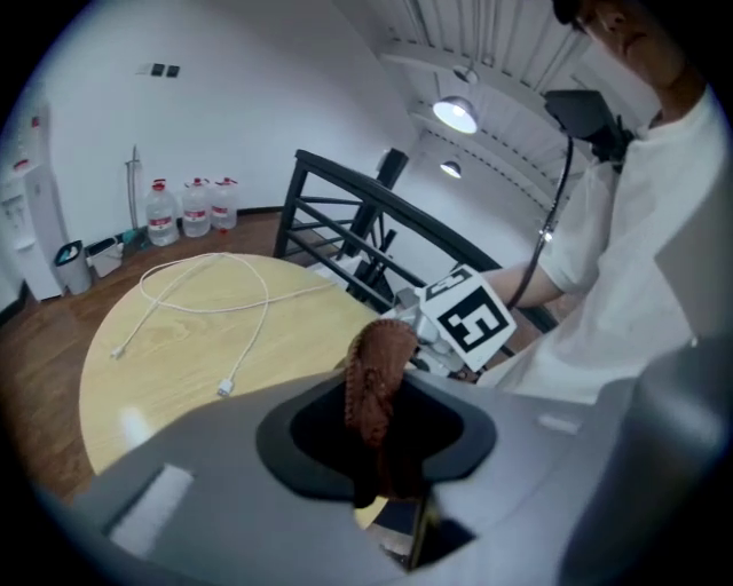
Tell me how far into the scene the surface at (419,253) sits, measured from the camera. (Unit: metres) Answer: Approx. 3.70m
What distance separates the surface at (515,247) from the camera? (Unit: metres) Answer: Approx. 3.25m
what is distance of the surface at (486,190) to the camera
(Unit: metres) Answer: Approx. 3.12m
Of the surface at (436,197) and the surface at (396,211), which is a longer way from the camera? Answer: The surface at (436,197)
How far does the surface at (493,152) sit from the surface at (396,211)? (Unit: metres) Answer: Approx. 3.17m
Work out how far the surface at (486,190) is from the surface at (266,140). (Unit: metres) Answer: Approx. 4.18m
Estimate depth: the surface at (266,140). (Unit: metres) Answer: Approx. 1.21m
